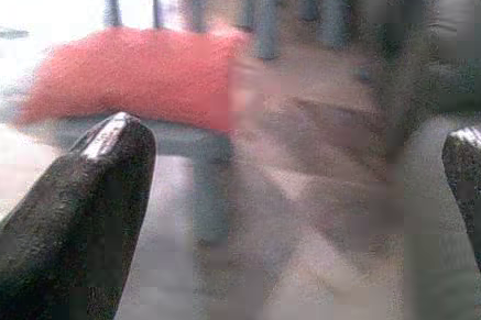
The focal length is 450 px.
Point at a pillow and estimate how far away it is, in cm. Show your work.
Position in the image: (161, 75)
Edges: (36, 73), (228, 81)
Span in the image = √((228 − 36)² + (81 − 73)²) = 192 px
Actual span ≈ 39.2 cm
Depth = focal length × actual span ÷ span in the image = 450 × 39.2 ÷ 192 = 91.9 cm
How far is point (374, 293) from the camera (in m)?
0.91
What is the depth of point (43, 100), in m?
0.86
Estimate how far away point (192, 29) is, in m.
1.00
